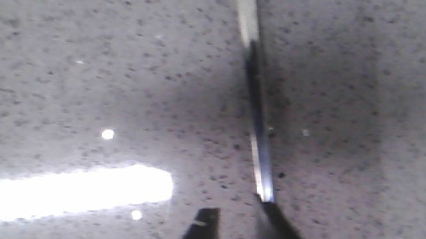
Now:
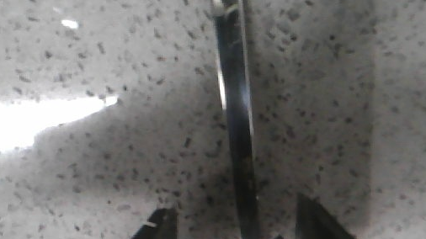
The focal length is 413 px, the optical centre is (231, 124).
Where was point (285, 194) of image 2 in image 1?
[285, 142]
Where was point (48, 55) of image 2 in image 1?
[145, 55]
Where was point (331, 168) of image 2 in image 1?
[313, 125]
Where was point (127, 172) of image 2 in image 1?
[186, 126]
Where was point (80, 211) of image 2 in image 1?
[157, 152]
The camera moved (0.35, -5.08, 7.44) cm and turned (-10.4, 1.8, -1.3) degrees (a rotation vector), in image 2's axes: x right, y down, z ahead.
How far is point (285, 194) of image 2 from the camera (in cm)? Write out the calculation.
Match in image 1: (285, 142)
Lens distortion: small
Without the rotation = (285, 142) rotated by (10.4, -1.8, 1.3) degrees = (273, 68)
Parallax in y = 68 - 194 = -126 px
Pixels from centre = 68 - 124 = -56 px
Depth = (focal length × move down - pixels from centre × move ahead) / parallax = (413 × (-5.08) - (-56) × 7.44) / (-126) = (-2098.04 - (-416.64)) / (-126) = -1681.4 / (-126) = 13.3 cm
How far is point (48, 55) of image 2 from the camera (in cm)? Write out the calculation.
Match in image 1: (145, 55)
Lens distortion: small
Without the rotation = (145, 55) rotated by (10.4, -1.8, 1.3) degrees = (129, -28)
Parallax in y = -28 - 55 = -83 px
Pixels from centre = -28 - 124 = -152 px
Depth = (focal length × move down - pixels from centre × move ahead) / parallax = (413 × (-5.08) - (-152) × 7.44) / (-83) = (-2098.04 - (-1130.88)) / (-83) = -967.16 / (-83) = 11.7 cm
